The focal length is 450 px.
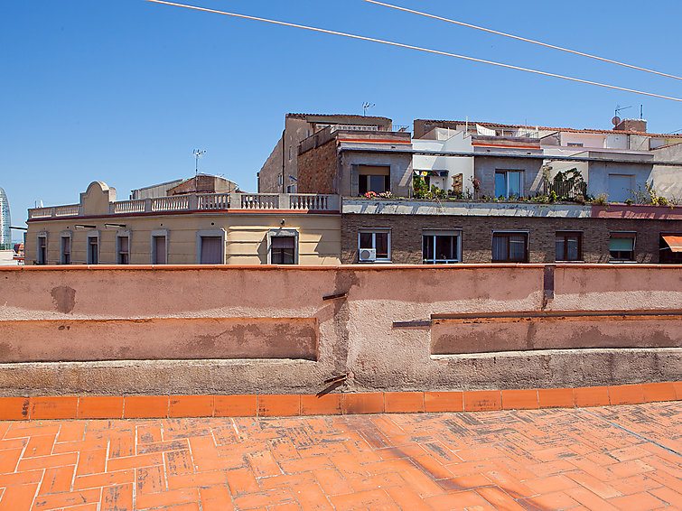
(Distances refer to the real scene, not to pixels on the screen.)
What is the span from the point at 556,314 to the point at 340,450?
333cm

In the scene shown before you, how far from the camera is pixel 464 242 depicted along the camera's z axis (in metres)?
22.7

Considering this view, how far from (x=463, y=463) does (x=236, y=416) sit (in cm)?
245

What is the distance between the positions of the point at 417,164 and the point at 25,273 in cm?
2337

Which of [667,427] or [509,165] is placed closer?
[667,427]

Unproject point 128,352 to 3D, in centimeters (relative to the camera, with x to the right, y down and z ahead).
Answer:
(-238, 109, 500)

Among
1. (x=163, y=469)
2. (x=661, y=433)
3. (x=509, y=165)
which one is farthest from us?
(x=509, y=165)

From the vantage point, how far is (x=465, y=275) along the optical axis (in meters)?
5.43

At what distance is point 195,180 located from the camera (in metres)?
31.0

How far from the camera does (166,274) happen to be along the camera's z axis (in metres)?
4.99

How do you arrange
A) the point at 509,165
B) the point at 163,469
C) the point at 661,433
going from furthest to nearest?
the point at 509,165
the point at 661,433
the point at 163,469

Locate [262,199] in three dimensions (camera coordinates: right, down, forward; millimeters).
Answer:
(-3837, -2757, 21797)

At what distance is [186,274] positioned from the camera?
4996 mm

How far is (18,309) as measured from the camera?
15.7ft

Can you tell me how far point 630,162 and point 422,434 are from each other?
27329 millimetres

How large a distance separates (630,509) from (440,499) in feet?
4.90

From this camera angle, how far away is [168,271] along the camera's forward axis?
4.99m

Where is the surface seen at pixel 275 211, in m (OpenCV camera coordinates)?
(-3.16, -2.10, 21.42)

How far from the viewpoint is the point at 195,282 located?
500 cm

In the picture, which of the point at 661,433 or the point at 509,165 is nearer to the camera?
the point at 661,433

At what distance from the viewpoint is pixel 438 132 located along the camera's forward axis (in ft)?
98.3

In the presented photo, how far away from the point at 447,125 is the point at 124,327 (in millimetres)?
35158
